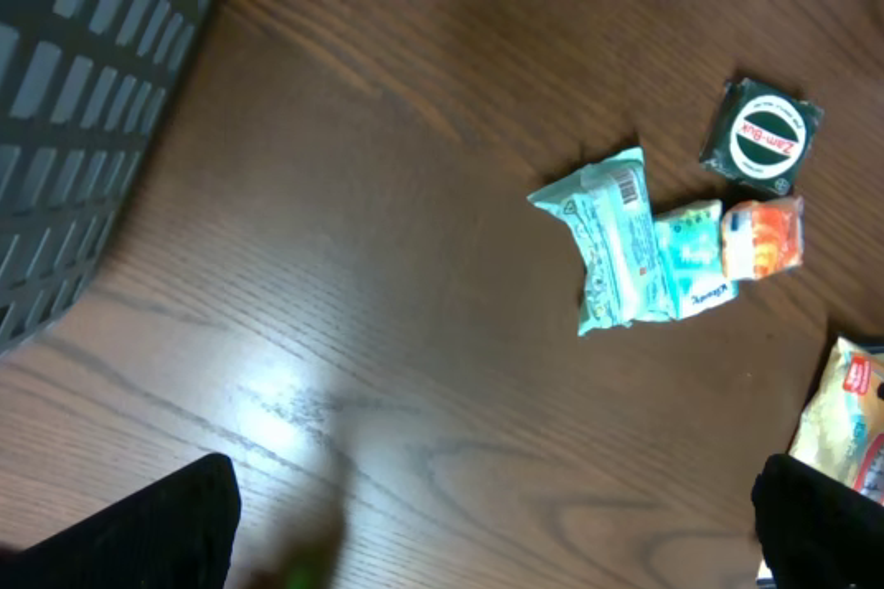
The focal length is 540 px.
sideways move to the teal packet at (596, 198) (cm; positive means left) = -7
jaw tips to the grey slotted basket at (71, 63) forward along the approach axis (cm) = 15
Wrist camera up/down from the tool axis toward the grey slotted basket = up
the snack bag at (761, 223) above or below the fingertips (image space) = above
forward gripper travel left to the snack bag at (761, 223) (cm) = 27
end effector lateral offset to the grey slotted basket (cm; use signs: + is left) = +16
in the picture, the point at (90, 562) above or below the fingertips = below
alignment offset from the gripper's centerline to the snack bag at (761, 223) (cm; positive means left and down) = [-18, +4]
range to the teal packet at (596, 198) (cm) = 34
